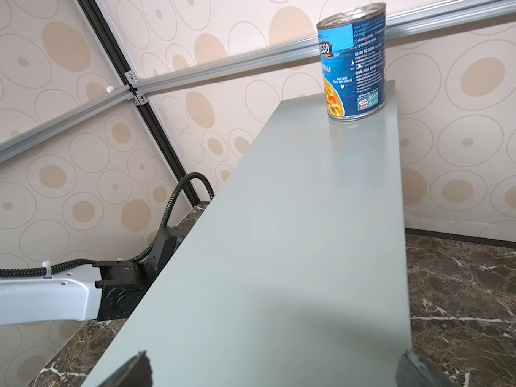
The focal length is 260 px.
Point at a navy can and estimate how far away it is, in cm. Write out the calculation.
Location: (350, 33)
Edge pixels: (322, 67), (385, 58)
Apparent span = √((385 − 322)² + (67 − 58)²) = 64 px
Real span ≈ 7.9 cm
Depth = focal length × real span ÷ apparent span = 260 × 7.9 ÷ 64 = 32.1 cm
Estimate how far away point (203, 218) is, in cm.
28.5
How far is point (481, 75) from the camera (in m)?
0.43
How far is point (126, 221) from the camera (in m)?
0.84
